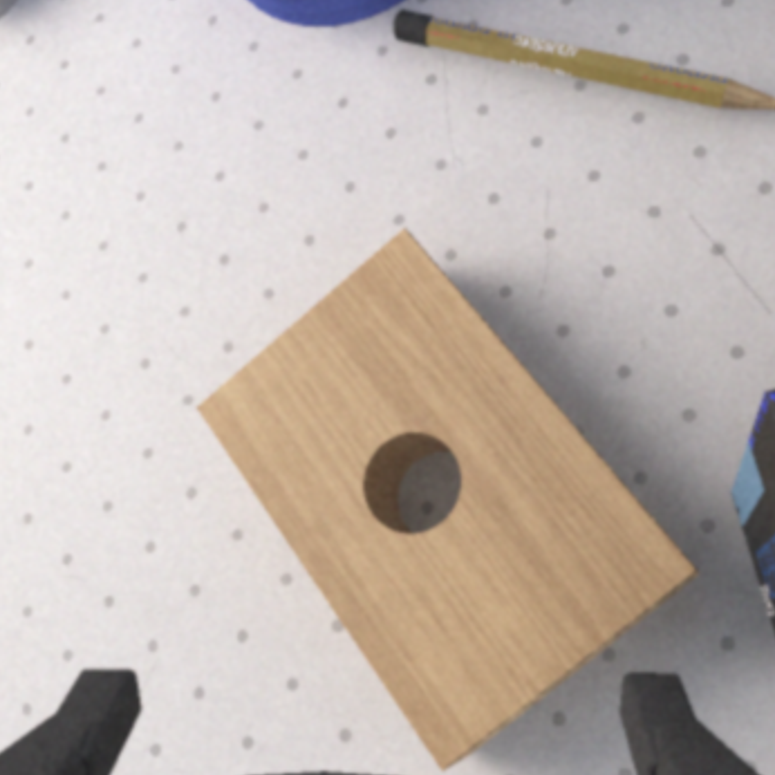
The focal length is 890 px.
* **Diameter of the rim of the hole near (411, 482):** 0.025 m
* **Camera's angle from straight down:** 24°
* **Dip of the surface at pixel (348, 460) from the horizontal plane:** 0°
